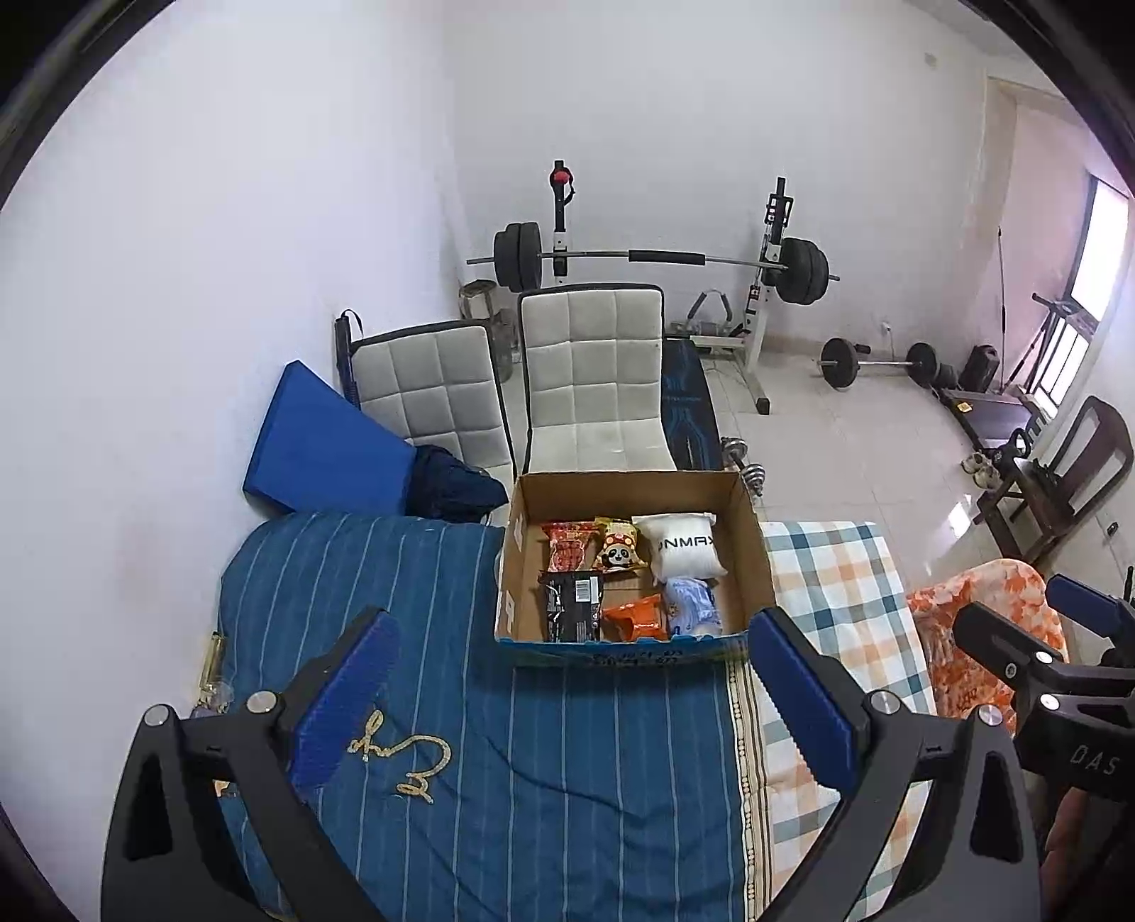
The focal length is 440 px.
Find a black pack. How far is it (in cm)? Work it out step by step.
Pixel: (573, 606)
Opposite edges: (544, 607), (601, 607)
Apparent span = 601 − 544 = 57 px
Physical span ≈ 7.6 cm
Distance from the camera = focal length × physical span ÷ apparent span = 440 × 7.6 ÷ 57 = 58.7 cm
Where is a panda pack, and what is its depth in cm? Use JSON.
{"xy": [619, 546], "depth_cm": 61.9}
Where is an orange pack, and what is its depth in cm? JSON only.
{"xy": [634, 615], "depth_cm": 53.5}
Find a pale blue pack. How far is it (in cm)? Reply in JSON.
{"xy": [691, 603], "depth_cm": 54.3}
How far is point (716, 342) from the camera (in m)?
2.178
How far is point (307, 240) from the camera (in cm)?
75.3
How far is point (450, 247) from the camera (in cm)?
171.6
